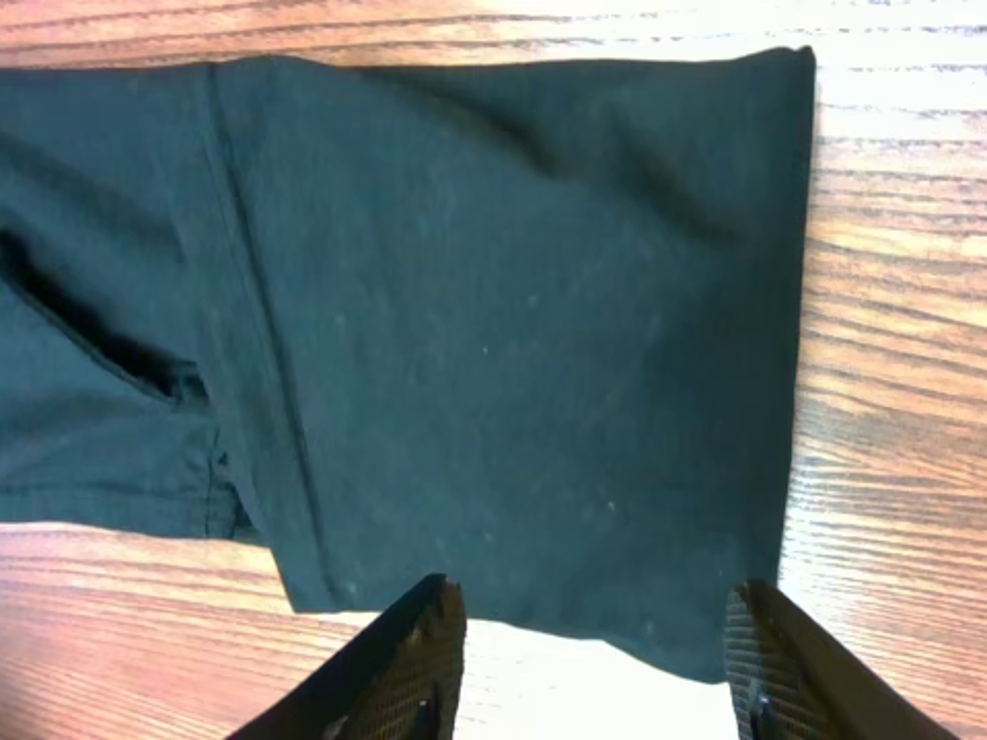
Question: What's the forward offset of the black cloth at (373, 391) from the fingertips along the tool axis? [inches] Return JSON.
Answer: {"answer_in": 4.5}

Question: Would you need to slide right to line up with the black cloth at (373, 391)? Return JSON.
Answer: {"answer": false}

